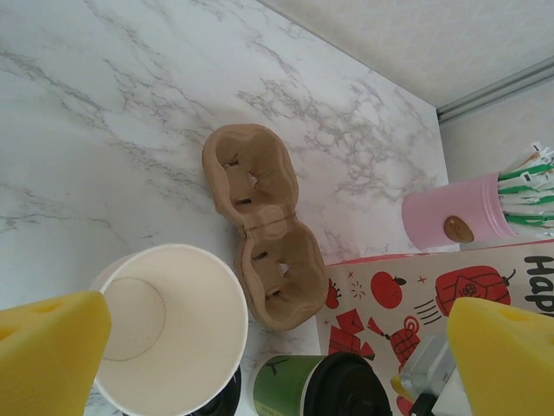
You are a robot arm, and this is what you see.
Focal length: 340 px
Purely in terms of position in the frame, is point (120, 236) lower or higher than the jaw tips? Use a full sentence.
In the frame, point (120, 236) appears higher than the jaw tips.
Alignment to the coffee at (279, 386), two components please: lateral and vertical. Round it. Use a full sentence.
To center the coffee at (279, 386) on the tool axis, the gripper moves 0 in to the left and 9 in down.
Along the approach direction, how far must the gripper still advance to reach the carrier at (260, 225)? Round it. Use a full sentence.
The fingertips would come level with the carrier at (260, 225) after a forward move of 9 in.
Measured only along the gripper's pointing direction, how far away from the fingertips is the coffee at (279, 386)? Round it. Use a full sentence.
The coffee at (279, 386) lies ahead of the gripper tips, along the gripper axis, by 5 in.
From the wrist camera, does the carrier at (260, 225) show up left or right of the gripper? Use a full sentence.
Relative to my fingers, the carrier at (260, 225) is on my left.
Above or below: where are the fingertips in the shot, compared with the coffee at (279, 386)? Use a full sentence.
In the shot, the fingertips are above the coffee at (279, 386).
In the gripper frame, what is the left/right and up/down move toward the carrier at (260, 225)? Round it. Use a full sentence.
To line the gripper up with the carrier at (260, 225) in its own frame, it should move 1 in to the left and 4 in down.
